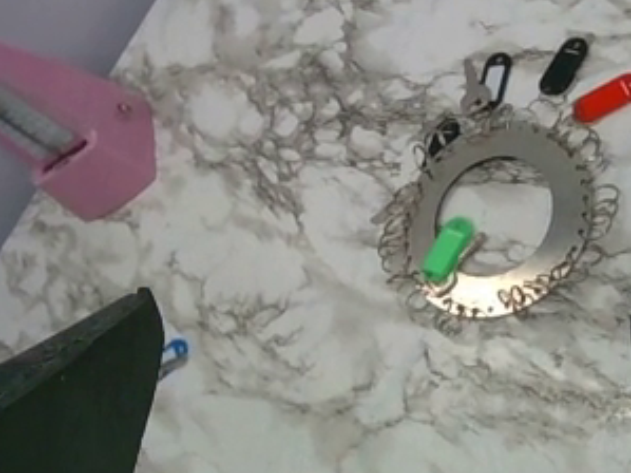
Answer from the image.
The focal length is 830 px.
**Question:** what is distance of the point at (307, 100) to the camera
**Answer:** Relative to the camera, the point at (307, 100) sits at a depth of 70.6 cm.

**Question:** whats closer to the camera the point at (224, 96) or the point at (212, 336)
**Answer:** Between the point at (212, 336) and the point at (224, 96), the nearer to the camera turns out to be the point at (212, 336).

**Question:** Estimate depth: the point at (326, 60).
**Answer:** The depth of the point at (326, 60) is 71.4 cm.

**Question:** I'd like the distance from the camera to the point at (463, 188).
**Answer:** Along the camera's viewing axis, the point at (463, 188) is 57.2 cm out.

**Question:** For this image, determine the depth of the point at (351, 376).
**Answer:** From the look of it, the point at (351, 376) is 56.7 cm from the camera.

